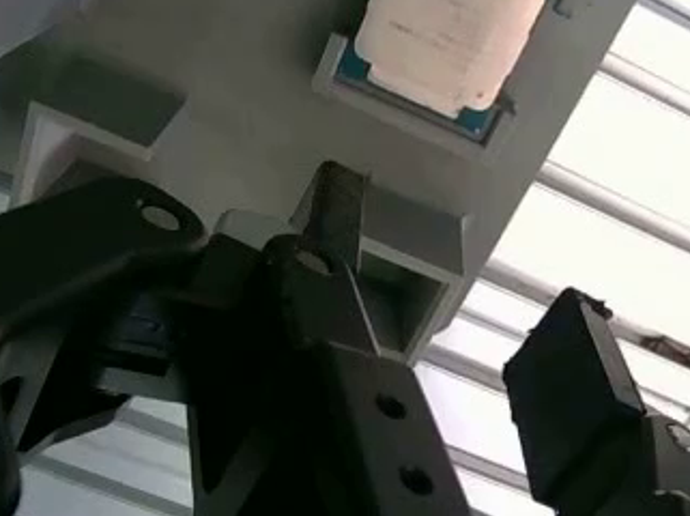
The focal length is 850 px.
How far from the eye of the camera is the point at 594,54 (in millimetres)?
247

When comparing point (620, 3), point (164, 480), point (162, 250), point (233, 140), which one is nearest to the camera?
point (162, 250)

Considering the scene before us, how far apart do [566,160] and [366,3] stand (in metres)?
0.08

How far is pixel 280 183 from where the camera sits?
27.5 cm

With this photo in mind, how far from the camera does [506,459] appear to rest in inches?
12.94

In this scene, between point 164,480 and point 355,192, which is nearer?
point 355,192

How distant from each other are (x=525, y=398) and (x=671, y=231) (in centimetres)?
15.9

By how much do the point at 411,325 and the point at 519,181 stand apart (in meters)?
0.06

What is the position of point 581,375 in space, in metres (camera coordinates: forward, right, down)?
(0.134, 0.038, 0.019)

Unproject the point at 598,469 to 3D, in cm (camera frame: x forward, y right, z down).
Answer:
(12.1, 3.7, 3.1)

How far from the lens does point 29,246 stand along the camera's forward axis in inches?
3.69

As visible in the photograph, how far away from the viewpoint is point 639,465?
11.2 centimetres

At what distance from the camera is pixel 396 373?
0.303 ft

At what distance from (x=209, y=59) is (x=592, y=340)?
0.538ft

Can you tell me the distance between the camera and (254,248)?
12.2 centimetres

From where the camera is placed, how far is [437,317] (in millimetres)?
250

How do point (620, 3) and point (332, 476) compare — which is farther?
point (620, 3)

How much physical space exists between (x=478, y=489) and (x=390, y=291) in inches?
4.16

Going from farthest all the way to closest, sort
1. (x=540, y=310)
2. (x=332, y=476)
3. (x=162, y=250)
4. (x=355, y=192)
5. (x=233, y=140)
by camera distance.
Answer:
(x=540, y=310), (x=233, y=140), (x=355, y=192), (x=162, y=250), (x=332, y=476)

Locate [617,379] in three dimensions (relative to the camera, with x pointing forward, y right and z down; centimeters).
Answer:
(12.8, 4.2, 1.9)

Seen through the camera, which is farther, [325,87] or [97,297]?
[325,87]

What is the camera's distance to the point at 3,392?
89 millimetres

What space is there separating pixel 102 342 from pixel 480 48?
0.16 m
